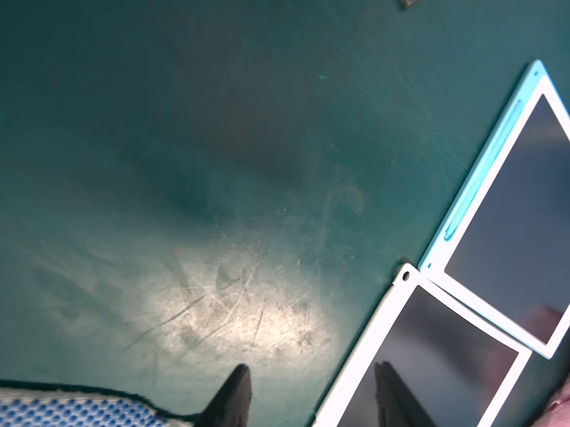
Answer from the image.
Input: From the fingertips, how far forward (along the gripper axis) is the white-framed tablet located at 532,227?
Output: About 15.6 cm along the axis.
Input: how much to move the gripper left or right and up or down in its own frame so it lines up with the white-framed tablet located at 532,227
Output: You'd move 21.8 cm to the right and 4.7 cm down.
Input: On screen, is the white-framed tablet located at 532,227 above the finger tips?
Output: Yes.
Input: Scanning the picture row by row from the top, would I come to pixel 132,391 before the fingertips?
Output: No.
